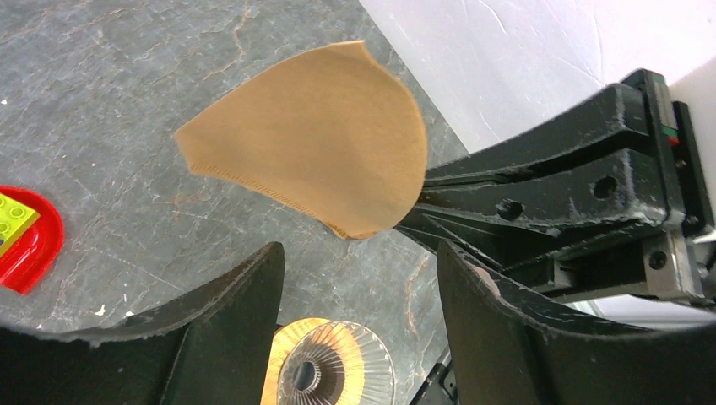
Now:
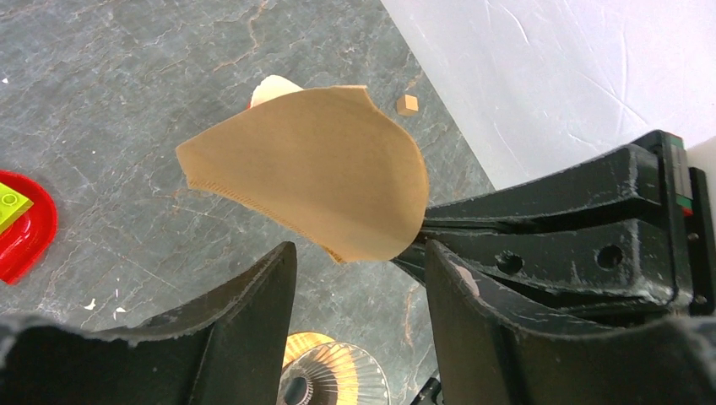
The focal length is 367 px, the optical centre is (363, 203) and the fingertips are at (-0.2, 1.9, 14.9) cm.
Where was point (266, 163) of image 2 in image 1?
[265, 138]
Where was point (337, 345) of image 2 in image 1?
[340, 324]
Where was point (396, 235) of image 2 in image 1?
[398, 199]
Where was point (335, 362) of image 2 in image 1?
[339, 343]
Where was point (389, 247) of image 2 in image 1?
[392, 213]
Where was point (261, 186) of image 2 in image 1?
[258, 165]
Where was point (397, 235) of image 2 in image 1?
[399, 199]
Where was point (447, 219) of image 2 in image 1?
[446, 178]
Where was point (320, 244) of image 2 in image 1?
[324, 220]
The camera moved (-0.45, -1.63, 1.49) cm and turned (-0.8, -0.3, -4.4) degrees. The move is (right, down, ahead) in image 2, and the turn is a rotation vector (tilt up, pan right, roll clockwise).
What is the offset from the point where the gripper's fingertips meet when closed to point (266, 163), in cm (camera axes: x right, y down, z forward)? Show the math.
Match in image 1: (265, 138)
Lens distortion: small
With the camera's turn undone = (265, 138) rotated by (0.8, 0.3, 4.4) degrees = (272, 126)
Disparity in y = 126 − 163 = -37 px
Pixels from centre = 126 − 203 = -77 px
Depth = (focal length × move down − pixels from centre × move ahead) ÷ disparity = (367 × (-1.63) − (-77) × 1.49) ÷ (-37) = (-598.21 − (-114.73)) ÷ (-37) = -483.48 ÷ (-37) = 13.1 cm
Right of the camera = (x − centre x) × depth ÷ focal length = (266 − 363) × 13.1 ÷ 367 = -3.5 cm
Down from the camera = (y − centre y) × depth ÷ focal length = (163 − 203) × 13.1 ÷ 367 = -1.4 cm
From the fingertips = (right, down, depth) − fingertips = (-3.5, -1.4, 13.1) − (-0.2, 1.9, 14.9) = (-3.3, -3.3, -1.8) cm
If I closed now, would that point be between the fingertips? no
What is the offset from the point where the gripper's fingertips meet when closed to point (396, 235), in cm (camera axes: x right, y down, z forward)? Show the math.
Match in image 1: (398, 199)
Lens distortion: small
With the camera's turn undone = (398, 199) rotated by (0.8, 0.3, 4.4) degrees = (400, 197)
Disparity in y = 197 − 235 = -38 px
Pixels from centre = 197 − 203 = -6 px
Depth = (focal length × move down − pixels from centre × move ahead) ÷ disparity = (367 × (-1.63) − (-6) × 1.49) ÷ (-38) = (-598.21 − (-8.94)) ÷ (-38) = -589.27 ÷ (-38) = 15.5 cm
Right of the camera = (x − centre x) × depth ÷ focal length = (396 − 363) × 15.5 ÷ 367 = 1.4 cm
Down from the camera = (y − centre y) × depth ÷ focal length = (235 − 203) × 15.5 ÷ 367 = 1.4 cm
From the fingertips = (right, down, depth) − fingertips = (1.4, 1.4, 15.5) − (-0.2, 1.9, 14.9) = (1.6, -0.5, 0.6) cm
If I closed now, would that point be between the fingertips? maybe
